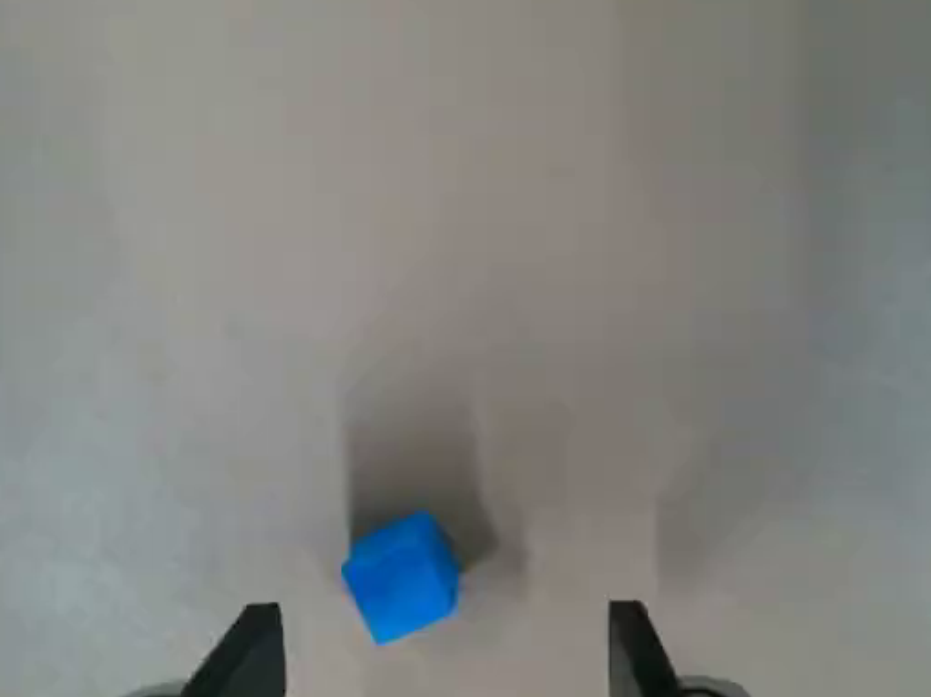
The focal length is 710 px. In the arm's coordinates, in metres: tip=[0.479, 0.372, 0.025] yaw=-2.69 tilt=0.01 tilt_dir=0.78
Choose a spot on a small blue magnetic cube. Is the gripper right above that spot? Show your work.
Small blue magnetic cube: at (400, 577)
Spot straight below the gripper: (451, 614)
Error right in the image ≈ -0.011 m
Error up in the image ≈ 0.009 m
Image right, in the arm's axes = (cos(yaw), sin(yaw)) = (cos(-2.69), sin(-2.69)) = (-0.900, -0.436)
Image up, in the arm's axes = (-sin(yaw), cos(yaw)) = (0.436, -0.900)
Move = error right × image right + error up × image up = -0.011 × (-0.900, -0.436) + 0.009 × (0.436, -0.900) = (0.014, -0.003) m
Target = tip + move = (0.479, 0.372) + (0.014, -0.003) = (0.493, 0.369) m
Distance to move = √(0.014² + (-0.003)²) = 0.014 m
Lined up (within 0.02 m)? 0.014 < 0.02, so yes
